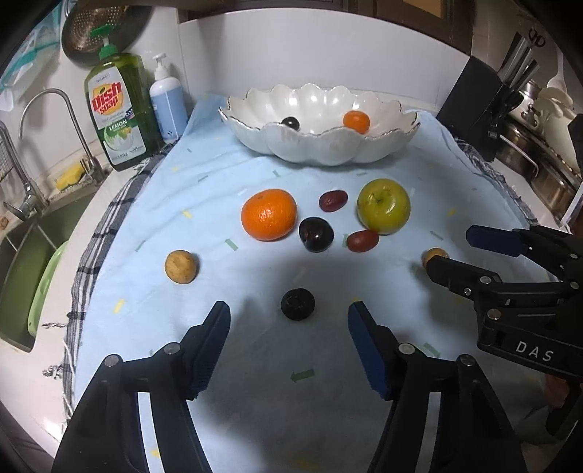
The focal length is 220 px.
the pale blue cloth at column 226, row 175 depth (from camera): 25.1 cm
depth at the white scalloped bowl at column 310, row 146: 20.6 cm
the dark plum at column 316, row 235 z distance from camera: 16.9 cm
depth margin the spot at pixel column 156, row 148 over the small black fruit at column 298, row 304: 19.0 cm
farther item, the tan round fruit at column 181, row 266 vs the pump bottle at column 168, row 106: The pump bottle
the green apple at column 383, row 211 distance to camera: 16.6 cm
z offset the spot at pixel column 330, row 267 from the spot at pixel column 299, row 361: 4.3 cm
